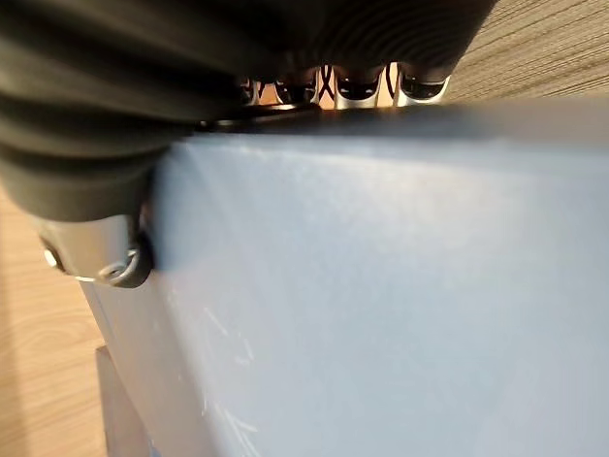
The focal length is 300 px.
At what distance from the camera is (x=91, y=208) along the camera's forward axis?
0.071 metres

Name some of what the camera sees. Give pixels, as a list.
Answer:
- folder [380, 288]

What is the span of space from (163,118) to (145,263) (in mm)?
49

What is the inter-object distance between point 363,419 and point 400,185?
48mm

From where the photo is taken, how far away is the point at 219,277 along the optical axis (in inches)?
3.07

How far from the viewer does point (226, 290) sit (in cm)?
7.8

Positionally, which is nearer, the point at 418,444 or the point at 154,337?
the point at 418,444

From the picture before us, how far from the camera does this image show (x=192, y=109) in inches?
2.54

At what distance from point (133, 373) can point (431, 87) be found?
176 millimetres

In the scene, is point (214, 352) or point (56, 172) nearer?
point (56, 172)

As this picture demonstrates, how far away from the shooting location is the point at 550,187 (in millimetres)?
36

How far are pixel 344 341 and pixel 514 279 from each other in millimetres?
31

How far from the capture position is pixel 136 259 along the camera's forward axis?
90mm

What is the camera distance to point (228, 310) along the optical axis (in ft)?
0.262

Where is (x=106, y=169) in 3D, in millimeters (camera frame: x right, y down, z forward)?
(-44, -13, 67)

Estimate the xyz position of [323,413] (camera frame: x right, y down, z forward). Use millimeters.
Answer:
(4, 42, 68)

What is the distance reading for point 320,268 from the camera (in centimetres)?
5.8

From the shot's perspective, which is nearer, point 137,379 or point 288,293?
point 288,293
